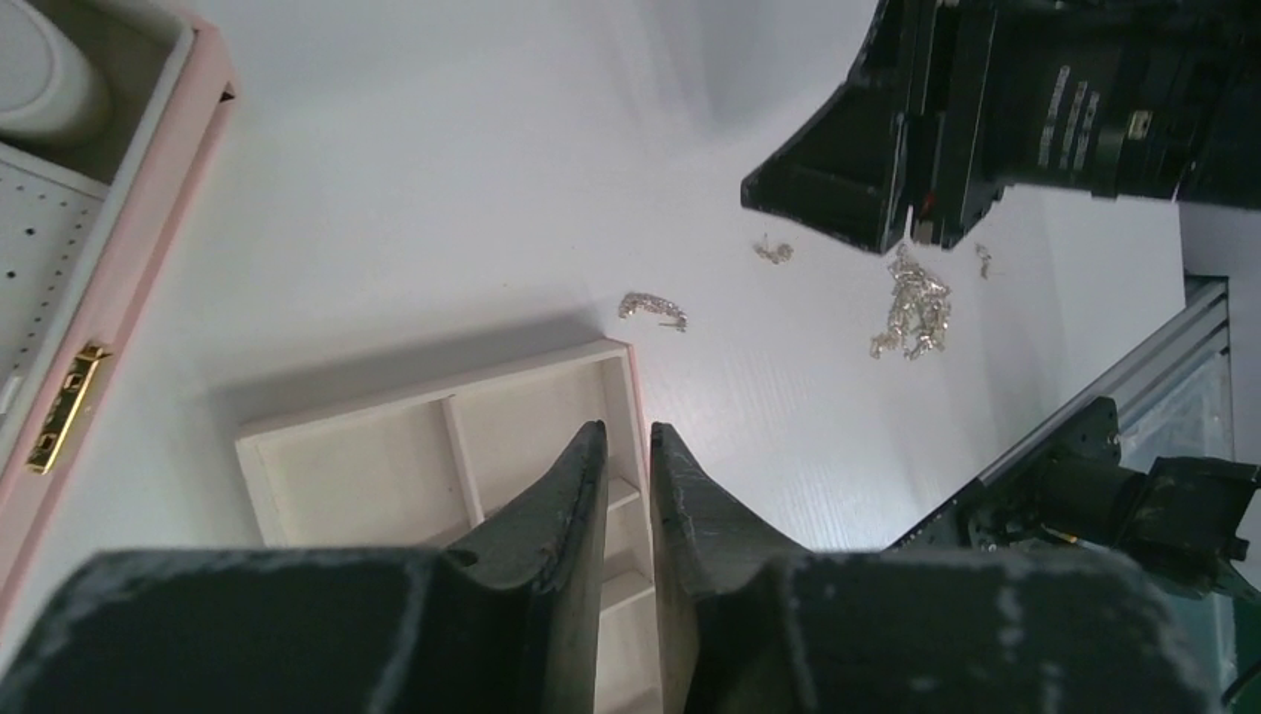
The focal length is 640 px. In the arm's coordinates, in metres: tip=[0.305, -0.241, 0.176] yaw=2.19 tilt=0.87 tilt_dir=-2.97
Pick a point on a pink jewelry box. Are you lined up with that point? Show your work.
Pink jewelry box: at (94, 197)
Where the gripper would land if lowered vertically: (465, 358)
Offset right in the picture ≈ -0.114 m
Offset up in the picture ≈ 0.058 m
Picture right, in the arm's axes = (cos(yaw), sin(yaw)) = (cos(2.19), sin(2.19)) = (-0.580, 0.814)
Picture up, in the arm's axes = (-sin(yaw), cos(yaw)) = (-0.814, -0.580)
Move = offset right × picture right + offset up × picture up = -0.114 × (-0.580, 0.814) + 0.058 × (-0.814, -0.580) = (0.019, -0.126) m
Target = tip + move = (0.305, -0.241) + (0.019, -0.126) = (0.324, -0.367) m
Length of the move = √(0.019² + (-0.126)²) = 0.127 m
Lined up (within 0.02 m)? 0.127 ≥ 0.02, so no
